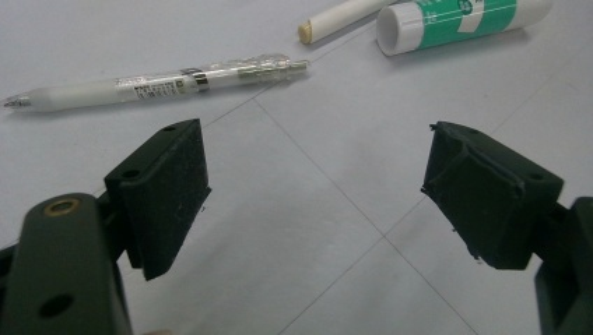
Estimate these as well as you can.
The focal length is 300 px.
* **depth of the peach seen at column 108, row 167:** Peach not found
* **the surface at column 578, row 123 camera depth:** 6.2 in
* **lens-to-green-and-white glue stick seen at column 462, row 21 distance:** 6.3 in
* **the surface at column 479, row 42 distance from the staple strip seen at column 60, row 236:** Not in this picture
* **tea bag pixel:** Not visible
